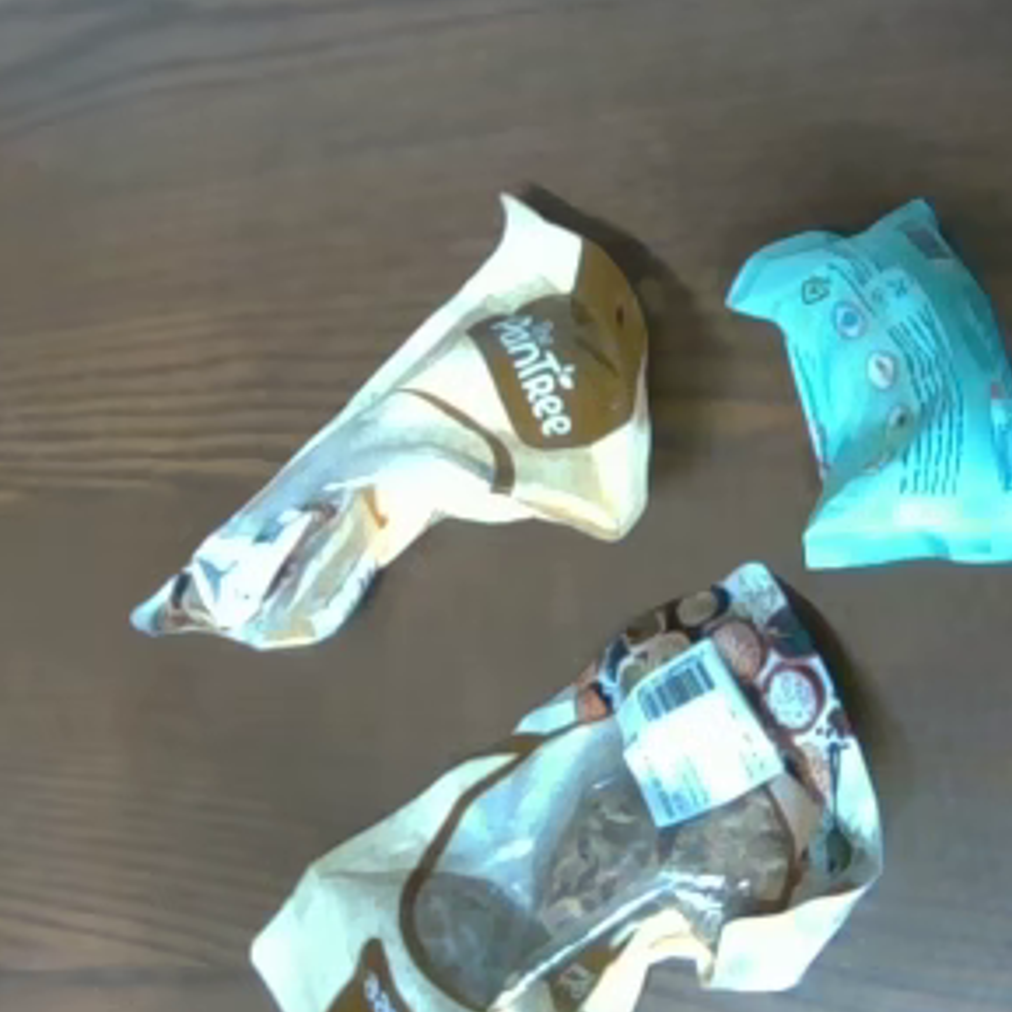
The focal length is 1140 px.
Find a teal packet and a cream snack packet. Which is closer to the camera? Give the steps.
Teal packet: at (943, 488), depth ≈ 32.7 cm
Cream snack packet: at (491, 432), depth ≈ 37.3 cm
Comparison: 32.7 < 37.3
Closer: teal packet
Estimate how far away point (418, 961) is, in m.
0.345
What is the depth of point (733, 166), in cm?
42.1
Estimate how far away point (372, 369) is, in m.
0.455
